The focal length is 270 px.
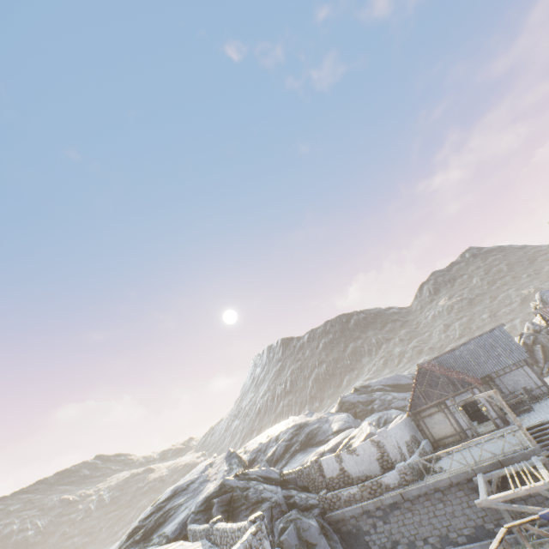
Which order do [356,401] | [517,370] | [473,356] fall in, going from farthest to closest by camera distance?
1. [356,401]
2. [473,356]
3. [517,370]

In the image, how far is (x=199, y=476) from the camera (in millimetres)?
27062

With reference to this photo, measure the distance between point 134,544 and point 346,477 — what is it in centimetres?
1944

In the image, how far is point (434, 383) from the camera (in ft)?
73.2

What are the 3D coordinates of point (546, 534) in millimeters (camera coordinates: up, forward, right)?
(-6891, 7266, 7209)

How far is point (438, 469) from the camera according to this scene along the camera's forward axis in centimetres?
1647

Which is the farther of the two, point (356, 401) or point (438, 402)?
point (356, 401)

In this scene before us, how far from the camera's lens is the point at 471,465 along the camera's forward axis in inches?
623

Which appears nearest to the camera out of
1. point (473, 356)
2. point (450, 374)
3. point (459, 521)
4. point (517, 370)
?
point (459, 521)

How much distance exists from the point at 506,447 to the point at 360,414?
24946 millimetres

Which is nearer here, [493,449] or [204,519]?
[493,449]

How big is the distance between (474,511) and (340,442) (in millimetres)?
13757

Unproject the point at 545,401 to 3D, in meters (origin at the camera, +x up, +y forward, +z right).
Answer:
(-9.69, 20.88, 20.65)

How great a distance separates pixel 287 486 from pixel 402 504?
8.66 m

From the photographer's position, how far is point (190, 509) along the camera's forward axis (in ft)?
72.9

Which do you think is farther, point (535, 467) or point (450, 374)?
point (450, 374)

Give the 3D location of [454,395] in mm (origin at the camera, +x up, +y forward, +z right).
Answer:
(-9399, 21406, 14014)

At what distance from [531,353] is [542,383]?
10.3m

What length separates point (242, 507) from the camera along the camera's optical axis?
19594 millimetres

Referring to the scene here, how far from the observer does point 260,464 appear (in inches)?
1134

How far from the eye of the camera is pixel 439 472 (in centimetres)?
1677

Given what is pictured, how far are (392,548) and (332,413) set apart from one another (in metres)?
20.6

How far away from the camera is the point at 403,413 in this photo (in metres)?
33.3
